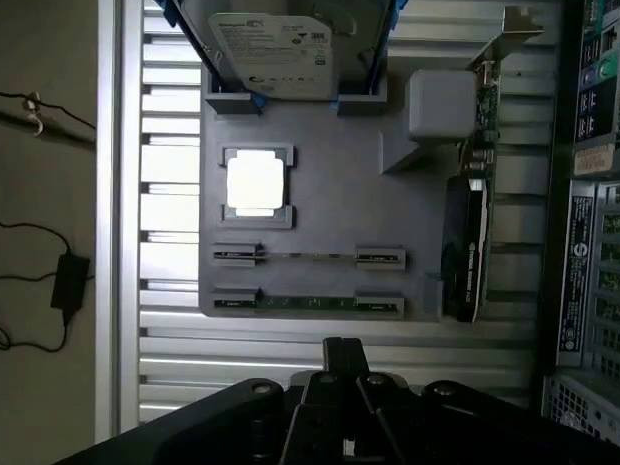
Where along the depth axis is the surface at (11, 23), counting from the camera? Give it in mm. 1200 millimetres.
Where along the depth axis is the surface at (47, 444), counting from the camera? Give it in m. 1.234 metres or so.
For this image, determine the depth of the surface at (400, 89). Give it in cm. The surface at (400, 89) sits about 30.5 centimetres away.
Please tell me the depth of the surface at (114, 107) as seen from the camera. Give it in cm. I'd estimate 32.0 centimetres.
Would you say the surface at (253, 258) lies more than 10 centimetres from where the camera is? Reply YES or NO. YES.
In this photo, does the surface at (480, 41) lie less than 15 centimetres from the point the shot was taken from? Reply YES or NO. NO.
